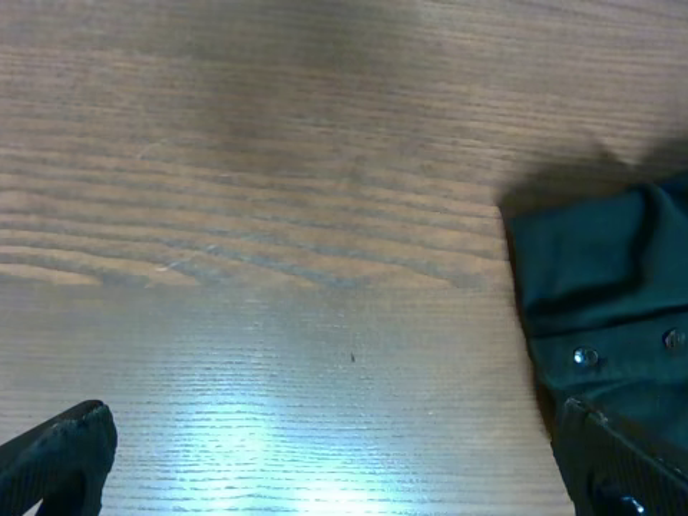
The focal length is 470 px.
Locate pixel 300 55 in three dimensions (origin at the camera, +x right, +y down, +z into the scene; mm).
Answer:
(-28, -130, 298)

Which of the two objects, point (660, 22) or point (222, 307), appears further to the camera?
point (660, 22)

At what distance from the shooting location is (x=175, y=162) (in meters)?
0.29

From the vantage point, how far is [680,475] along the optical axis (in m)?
0.06

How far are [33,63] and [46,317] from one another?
0.15m

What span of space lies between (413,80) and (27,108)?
0.24 m

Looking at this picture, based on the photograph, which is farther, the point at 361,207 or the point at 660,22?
the point at 660,22

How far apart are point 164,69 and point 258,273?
0.457 feet

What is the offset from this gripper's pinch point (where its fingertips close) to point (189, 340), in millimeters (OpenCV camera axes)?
(-93, 17, 190)

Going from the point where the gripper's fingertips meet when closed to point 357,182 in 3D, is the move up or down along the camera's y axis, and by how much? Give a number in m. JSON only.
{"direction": "up", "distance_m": 0.082}

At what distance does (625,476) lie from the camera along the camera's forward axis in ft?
0.25

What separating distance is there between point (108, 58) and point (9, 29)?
5.9cm

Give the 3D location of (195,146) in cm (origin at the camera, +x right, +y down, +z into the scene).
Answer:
(-9.2, -6.9, 28.8)

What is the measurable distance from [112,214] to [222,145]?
0.260 feet

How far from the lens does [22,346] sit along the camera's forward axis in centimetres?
27.2

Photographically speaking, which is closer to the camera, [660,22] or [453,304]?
[453,304]

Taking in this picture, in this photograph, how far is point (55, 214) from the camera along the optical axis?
276mm

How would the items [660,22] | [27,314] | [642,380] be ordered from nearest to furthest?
[27,314] < [642,380] < [660,22]

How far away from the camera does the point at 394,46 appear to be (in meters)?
0.31

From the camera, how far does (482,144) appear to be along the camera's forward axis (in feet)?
1.03

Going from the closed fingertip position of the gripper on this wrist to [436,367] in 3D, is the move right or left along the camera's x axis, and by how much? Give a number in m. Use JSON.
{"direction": "right", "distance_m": 0.063}

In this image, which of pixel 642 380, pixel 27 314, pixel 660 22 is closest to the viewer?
pixel 27 314

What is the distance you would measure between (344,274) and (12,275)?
0.20 metres

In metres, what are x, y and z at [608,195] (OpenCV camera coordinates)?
(0.172, -0.041, 0.304)

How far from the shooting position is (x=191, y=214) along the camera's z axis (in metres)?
0.29

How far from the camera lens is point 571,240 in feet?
0.99

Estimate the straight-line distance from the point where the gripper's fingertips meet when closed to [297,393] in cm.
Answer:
20.8
